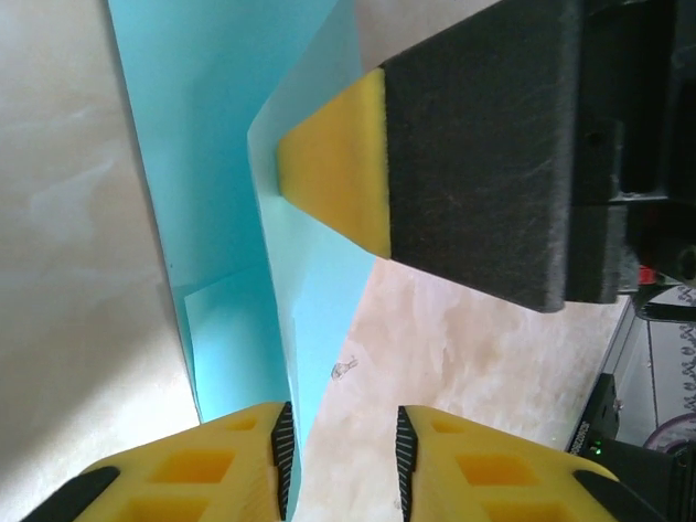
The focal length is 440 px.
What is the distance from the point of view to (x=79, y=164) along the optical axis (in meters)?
0.099

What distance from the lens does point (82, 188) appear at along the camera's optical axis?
9.9 cm

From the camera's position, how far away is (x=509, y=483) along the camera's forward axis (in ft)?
0.230

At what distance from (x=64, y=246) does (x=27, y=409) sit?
0.036 meters

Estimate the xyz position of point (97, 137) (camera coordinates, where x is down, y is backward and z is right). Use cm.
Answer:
(-2.9, -10.2, -5.9)

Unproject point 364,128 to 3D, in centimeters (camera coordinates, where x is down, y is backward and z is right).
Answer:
(-2.4, -8.0, 0.3)

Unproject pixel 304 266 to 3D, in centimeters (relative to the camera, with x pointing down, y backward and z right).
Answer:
(0.2, -14.8, -1.5)

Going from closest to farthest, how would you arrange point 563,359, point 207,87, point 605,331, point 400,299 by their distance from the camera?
point 207,87 → point 400,299 → point 563,359 → point 605,331

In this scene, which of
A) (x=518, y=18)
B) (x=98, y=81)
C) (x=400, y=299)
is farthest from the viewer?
(x=400, y=299)

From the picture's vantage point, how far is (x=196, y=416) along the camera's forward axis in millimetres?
120

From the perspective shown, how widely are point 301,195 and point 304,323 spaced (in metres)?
0.060

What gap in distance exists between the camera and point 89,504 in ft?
0.180

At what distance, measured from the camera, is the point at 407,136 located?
8.0 centimetres

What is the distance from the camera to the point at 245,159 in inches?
5.20

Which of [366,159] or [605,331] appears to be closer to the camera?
[366,159]

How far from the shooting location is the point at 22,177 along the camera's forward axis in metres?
0.091

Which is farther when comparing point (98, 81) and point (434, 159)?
point (98, 81)

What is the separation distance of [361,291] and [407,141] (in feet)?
0.317

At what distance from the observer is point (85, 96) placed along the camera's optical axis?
100 mm

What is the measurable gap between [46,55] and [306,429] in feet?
0.423

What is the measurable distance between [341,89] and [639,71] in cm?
10.3

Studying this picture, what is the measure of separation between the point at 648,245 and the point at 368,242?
6.5 centimetres

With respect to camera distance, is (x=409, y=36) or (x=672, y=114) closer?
(x=672, y=114)
